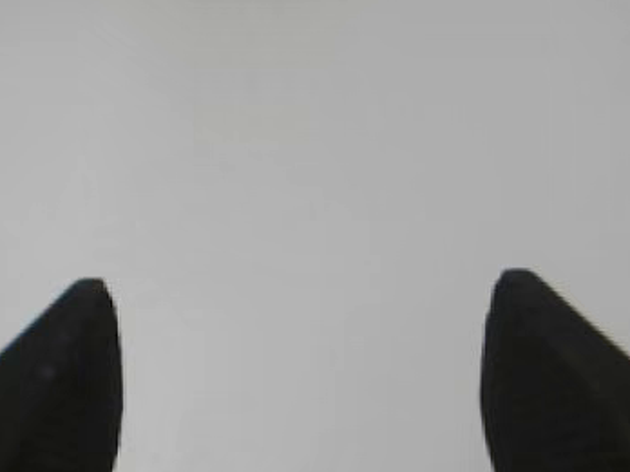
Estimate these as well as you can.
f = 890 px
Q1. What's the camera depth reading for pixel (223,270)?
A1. roughly 0.389 m

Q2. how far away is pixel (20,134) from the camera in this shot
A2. roughly 0.441 m

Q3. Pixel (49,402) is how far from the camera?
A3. roughly 0.092 m

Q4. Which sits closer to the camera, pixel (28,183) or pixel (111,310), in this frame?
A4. pixel (111,310)

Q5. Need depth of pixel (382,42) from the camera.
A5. roughly 0.457 m

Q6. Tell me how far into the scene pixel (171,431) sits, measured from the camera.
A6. roughly 0.353 m

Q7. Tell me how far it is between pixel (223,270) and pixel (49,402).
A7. roughly 0.297 m

